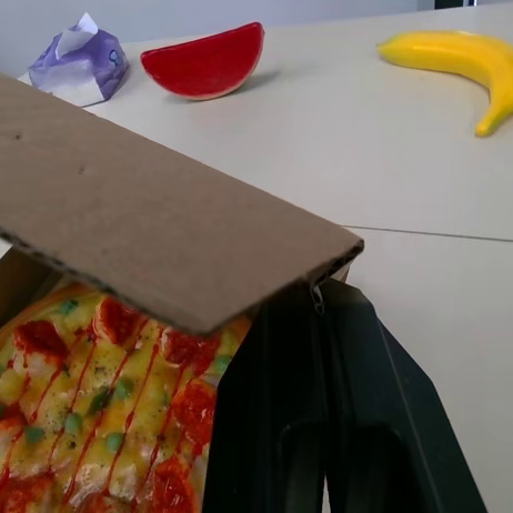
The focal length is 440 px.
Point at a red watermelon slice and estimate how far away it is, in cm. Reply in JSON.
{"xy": [237, 51], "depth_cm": 47.7}
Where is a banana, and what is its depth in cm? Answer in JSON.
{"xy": [481, 58], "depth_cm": 38.6}
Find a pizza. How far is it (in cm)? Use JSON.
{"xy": [87, 418], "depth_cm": 22.4}
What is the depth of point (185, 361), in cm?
23.4
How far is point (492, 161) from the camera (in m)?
0.32
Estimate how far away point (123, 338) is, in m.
0.25
